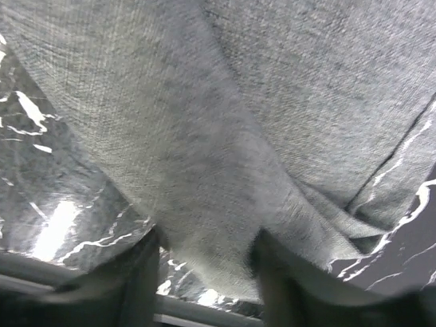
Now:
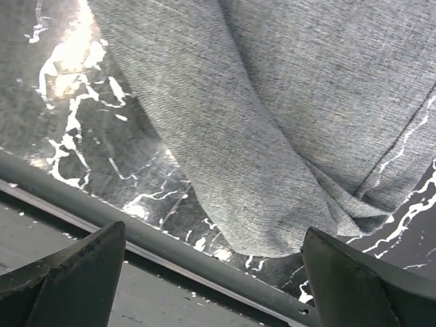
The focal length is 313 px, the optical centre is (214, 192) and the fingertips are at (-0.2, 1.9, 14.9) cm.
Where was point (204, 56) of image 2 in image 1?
[171, 60]
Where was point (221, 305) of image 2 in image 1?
out of view
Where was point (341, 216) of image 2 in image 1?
[336, 239]
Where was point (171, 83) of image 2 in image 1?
[120, 101]
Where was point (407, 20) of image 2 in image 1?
[419, 5]
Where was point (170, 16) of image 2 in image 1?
out of view
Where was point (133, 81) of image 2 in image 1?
[57, 100]
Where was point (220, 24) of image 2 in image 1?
[190, 8]
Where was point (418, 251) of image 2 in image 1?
[397, 262]
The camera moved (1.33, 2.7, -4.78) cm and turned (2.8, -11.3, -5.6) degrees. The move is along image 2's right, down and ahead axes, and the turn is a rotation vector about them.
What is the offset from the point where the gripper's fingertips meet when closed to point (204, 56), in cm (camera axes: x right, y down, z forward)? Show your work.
Match in image 1: (171, 60)
Lens distortion: small
With the camera's turn undone = (171, 60) rotated by (-2.8, 11.3, 5.6) degrees = (245, 78)
Shift in x = 245 - 204 = 41 px
Pixels from centre = 245 - 214 = 31 px
Depth = (focal length * move right - pixels from centre * move ahead) / shift = (313 * 1.33 - 31 * (-4.78)) / 41 = (416.29 - (-148.18)) / 41 = 564.47 / 41 = 13.8 cm
Right of the camera = (x - centre x) * depth / focal length = (204 - 214) * 13.8 / 313 = -0.4 cm
Down from the camera = (y - centre y) * depth / focal length = (56 - 192) * 13.8 / 313 = -6.0 cm
Offset = (right, down, depth) - fingertips = (-0.4, -6.0, 13.8) - (-0.2, 1.9, 14.9) = (-0.2, -7.9, -1.1) cm
If I closed now, would that point be between the fingertips? no
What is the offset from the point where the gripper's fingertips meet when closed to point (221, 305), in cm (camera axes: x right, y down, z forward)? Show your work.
Match in image 1: out of view, so can't triangulate
Estimated depth: about 27.3 cm
Right of the camera = (x - centre x) * depth / focal length = (221 - 214) * 27.3 / 313 = 0.6 cm
Down from the camera = (y - centre y) * depth / focal length = (305 - 192) * 27.3 / 313 = 9.9 cm
Offset = (right, down, depth) - fingertips = (0.6, 9.9, 27.3) - (-0.2, 1.9, 14.9) = (0.8, 8.0, 12.4) cm
If I closed now, would that point be between the fingertips? no
